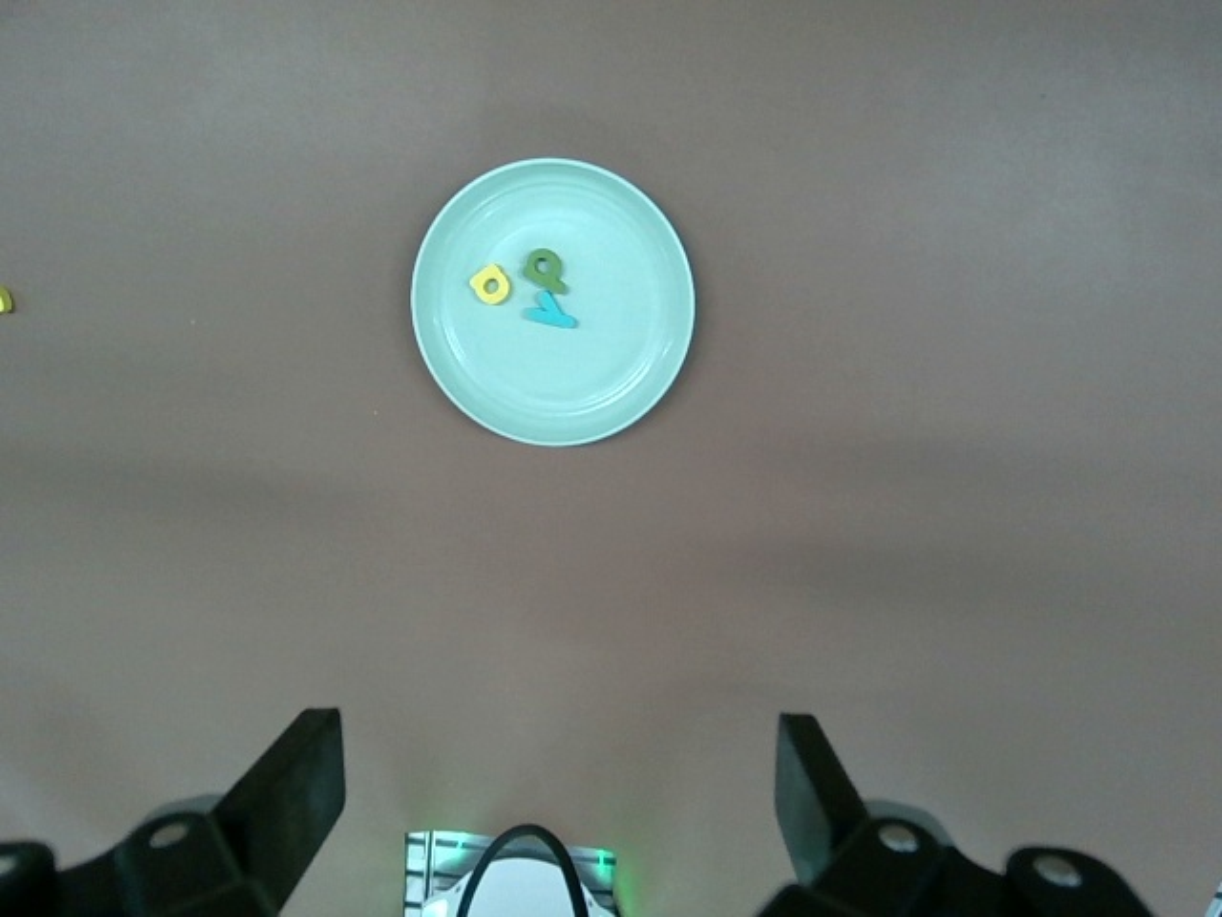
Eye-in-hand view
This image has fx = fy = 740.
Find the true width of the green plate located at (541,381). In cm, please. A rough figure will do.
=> 20 cm
